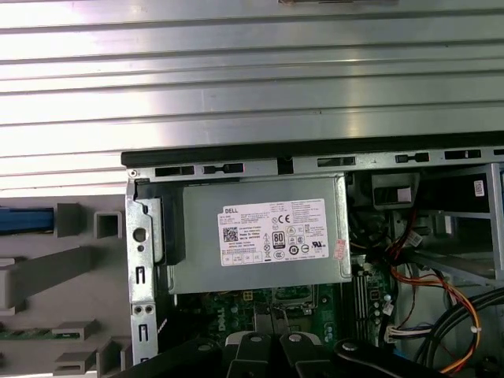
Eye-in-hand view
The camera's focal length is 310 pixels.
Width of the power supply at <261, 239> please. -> 7.5 cm
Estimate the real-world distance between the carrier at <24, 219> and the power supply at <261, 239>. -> 23.2 cm
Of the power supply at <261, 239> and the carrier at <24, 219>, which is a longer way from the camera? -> the carrier
